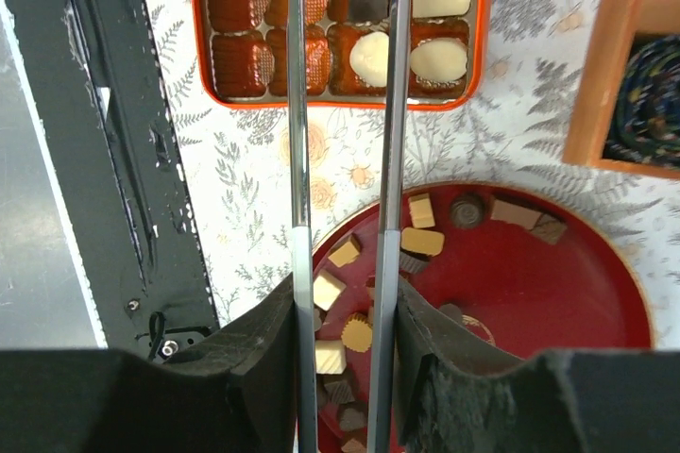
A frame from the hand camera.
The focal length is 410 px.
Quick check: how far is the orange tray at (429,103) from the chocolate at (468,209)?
0.087 meters

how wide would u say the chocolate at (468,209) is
0.026 meters

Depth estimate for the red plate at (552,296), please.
0.336 meters

